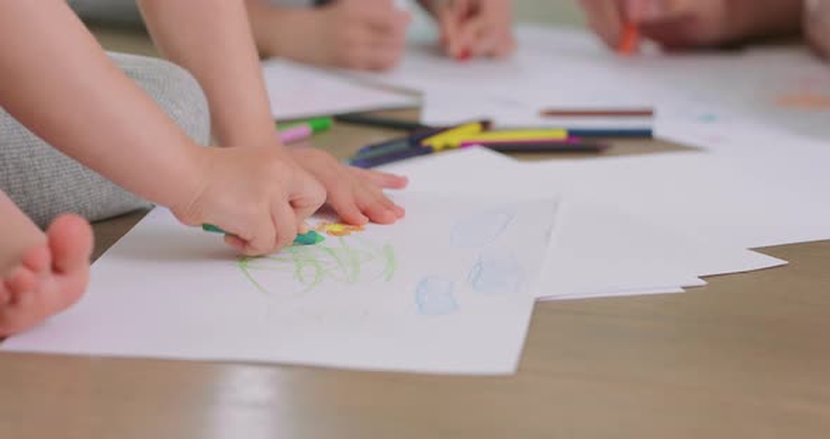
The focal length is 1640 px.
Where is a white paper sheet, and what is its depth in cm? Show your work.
Location: (322, 293)
Opposite edges: (2, 348), (538, 276)
Apparent size = sqrt((538 - 2)**2 + (348 - 276)**2) = 541 px
Actual size ~ 31.7 cm
Distance from the camera = focal length * actual size / apparent size = 1640 * 31.7 / 541 = 96.1 cm
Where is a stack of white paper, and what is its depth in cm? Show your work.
Location: (322, 92)
Opposite edges: (266, 85), (415, 104)
Apparent size = sqrt((415 - 266)**2 + (104 - 85)**2) = 150 px
Actual size ~ 14.4 cm
Distance from the camera = focal length * actual size / apparent size = 1640 * 14.4 / 150 = 157.4 cm
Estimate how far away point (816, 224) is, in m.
1.128
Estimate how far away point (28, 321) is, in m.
0.901
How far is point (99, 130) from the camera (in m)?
0.935
